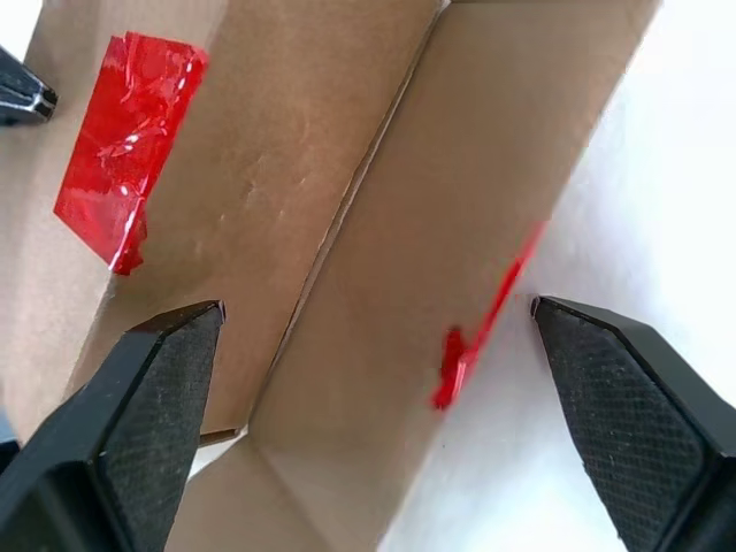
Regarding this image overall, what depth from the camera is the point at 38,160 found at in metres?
0.112

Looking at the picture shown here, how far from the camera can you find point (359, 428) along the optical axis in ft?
0.378

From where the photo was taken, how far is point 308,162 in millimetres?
112

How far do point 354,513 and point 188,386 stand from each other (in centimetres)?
5.8

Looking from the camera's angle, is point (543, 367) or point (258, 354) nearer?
point (543, 367)

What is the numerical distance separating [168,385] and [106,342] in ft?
0.090

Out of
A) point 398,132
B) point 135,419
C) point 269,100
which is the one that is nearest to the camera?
point 135,419

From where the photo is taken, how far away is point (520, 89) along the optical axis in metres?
0.104

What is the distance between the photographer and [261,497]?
12.8cm

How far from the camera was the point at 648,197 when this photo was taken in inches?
3.76

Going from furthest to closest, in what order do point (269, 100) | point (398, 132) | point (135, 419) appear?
point (398, 132)
point (269, 100)
point (135, 419)

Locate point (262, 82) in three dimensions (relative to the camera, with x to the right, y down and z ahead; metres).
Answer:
(-0.019, -0.038, 0.089)

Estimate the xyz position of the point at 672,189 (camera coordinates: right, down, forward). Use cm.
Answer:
(6.6, -1.8, 9.4)

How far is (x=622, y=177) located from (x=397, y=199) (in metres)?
0.053

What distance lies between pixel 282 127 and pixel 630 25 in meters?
0.077

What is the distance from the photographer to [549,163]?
100 mm

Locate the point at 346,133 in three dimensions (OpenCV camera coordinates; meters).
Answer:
(-0.004, -0.037, 0.119)

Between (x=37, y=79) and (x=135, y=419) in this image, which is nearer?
(x=135, y=419)

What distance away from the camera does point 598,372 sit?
0.252 ft

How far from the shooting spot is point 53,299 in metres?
0.098

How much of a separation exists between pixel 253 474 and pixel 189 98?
0.351ft

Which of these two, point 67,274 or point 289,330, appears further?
point 289,330

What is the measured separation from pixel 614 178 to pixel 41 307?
5.14 inches
